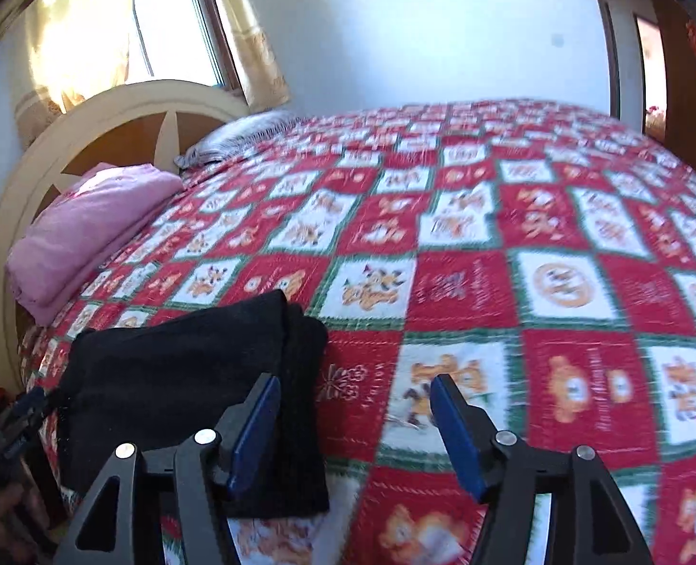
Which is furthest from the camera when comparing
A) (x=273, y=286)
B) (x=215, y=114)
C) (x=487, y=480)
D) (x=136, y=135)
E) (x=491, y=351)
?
(x=215, y=114)

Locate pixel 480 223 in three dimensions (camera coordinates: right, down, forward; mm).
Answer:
(138, -63, 284)

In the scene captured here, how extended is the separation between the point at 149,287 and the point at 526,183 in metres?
0.535

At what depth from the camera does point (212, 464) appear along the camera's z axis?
62 millimetres

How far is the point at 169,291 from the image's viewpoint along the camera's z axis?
32.0 centimetres

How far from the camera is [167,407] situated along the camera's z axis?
0.489 ft

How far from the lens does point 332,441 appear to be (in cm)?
15.1

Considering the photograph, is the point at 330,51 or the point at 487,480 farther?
the point at 330,51

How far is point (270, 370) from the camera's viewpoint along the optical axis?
15.3 centimetres

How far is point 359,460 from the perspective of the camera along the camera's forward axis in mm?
139

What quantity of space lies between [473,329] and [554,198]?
9.28 inches

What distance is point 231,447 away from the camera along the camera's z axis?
0.216 feet

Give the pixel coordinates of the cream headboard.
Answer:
(126, 111)

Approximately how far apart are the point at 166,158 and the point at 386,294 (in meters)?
1.304

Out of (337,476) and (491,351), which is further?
(491,351)

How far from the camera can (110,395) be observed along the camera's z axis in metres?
0.159

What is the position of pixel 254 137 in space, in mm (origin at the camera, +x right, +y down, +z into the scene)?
(-391, -610, 1080)

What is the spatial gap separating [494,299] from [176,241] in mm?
492
